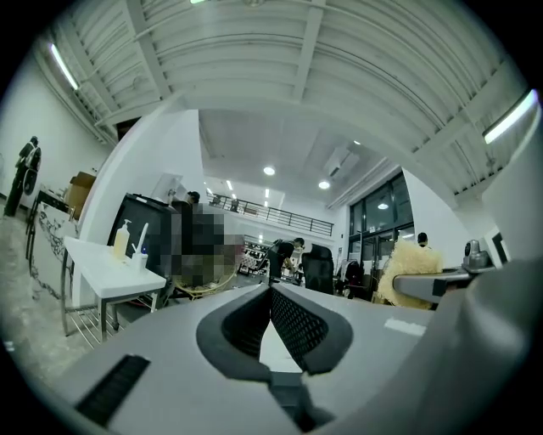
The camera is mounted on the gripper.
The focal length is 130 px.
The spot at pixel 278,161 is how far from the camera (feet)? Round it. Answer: About 20 feet.
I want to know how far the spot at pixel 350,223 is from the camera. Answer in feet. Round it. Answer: About 18 feet.
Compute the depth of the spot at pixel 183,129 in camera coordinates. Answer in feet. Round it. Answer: About 7 feet.
